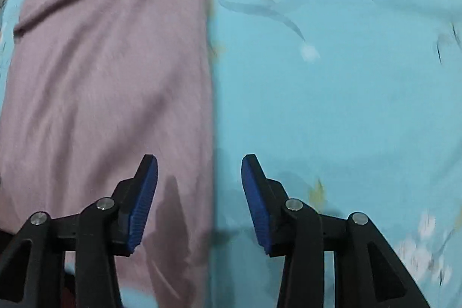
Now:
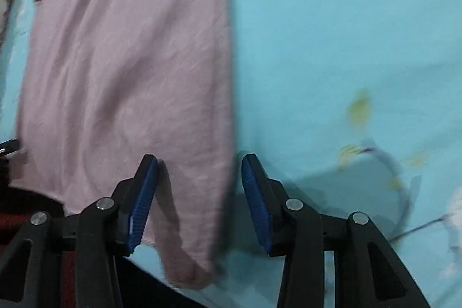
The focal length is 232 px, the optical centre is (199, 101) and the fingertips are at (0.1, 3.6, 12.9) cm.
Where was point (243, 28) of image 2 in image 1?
[224, 121]
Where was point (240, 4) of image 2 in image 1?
[222, 98]
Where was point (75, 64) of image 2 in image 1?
[58, 119]
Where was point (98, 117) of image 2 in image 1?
[85, 179]
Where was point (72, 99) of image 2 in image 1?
[55, 153]
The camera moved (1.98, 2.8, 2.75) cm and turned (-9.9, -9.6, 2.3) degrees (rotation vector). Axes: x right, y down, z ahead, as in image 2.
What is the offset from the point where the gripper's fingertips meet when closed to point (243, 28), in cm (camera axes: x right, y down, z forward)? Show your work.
Match in image 1: (224, 121)
Lens distortion: small
With the camera's turn undone = (224, 121) rotated by (9.9, 9.6, -2.3) degrees = (265, 79)
Disparity in y = 79 - 28 = 51 px
Pixels from centre = 79 - 101 = -22 px
Depth = (focal length × move down - pixels from centre × move ahead) / disparity = (232 × 2.8 - (-22) × 2.75) / 51 = (649.6 - (-60.5)) / 51 = 710.1 / 51 = 13.9 cm
Right of the camera ≈ 2.8 cm
Down from the camera ≈ -4.6 cm
Offset = (right, down, depth) - fingertips = (2.8, -4.6, 13.9) - (0.1, 3.6, 12.9) = (2.7, -8.2, 1.0) cm
Between the fingers? no
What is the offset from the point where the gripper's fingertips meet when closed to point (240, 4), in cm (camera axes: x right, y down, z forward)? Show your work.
Match in image 1: (222, 98)
Lens distortion: too large to triangulate
Estimated depth ≈ 13.4 cm
Right of the camera ≈ 2.6 cm
Down from the camera ≈ -6.0 cm
Offset = (right, down, depth) - fingertips = (2.6, -6.0, 13.4) - (0.1, 3.6, 12.9) = (2.5, -9.6, 0.5) cm
Between the fingers? no
